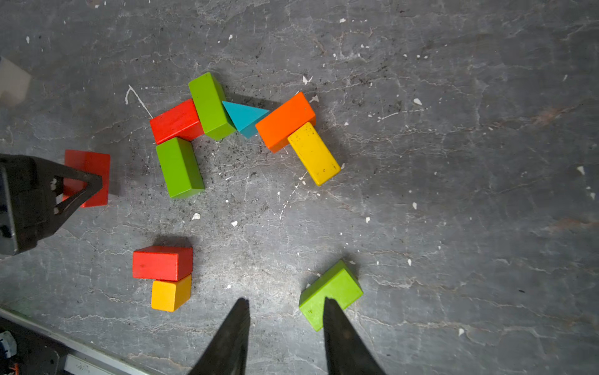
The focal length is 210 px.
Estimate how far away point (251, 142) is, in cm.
25.7
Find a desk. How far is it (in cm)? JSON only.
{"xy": [453, 194], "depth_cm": 22.0}
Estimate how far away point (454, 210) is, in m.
0.219
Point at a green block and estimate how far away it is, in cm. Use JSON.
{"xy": [337, 284], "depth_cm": 20.7}
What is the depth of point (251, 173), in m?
0.255
